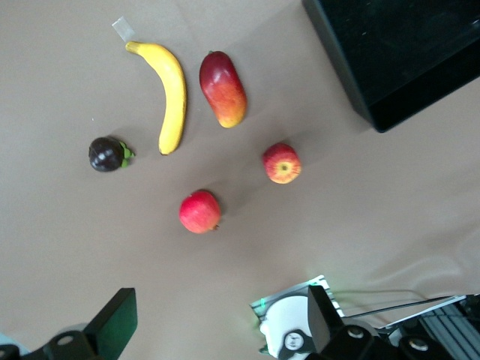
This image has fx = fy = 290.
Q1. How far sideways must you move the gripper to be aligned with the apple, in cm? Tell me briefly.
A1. Best guess: 7.9 centimetres right.

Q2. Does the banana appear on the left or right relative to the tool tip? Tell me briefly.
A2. Confirmed: left.

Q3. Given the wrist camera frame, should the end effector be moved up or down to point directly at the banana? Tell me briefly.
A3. Up from the camera's view.

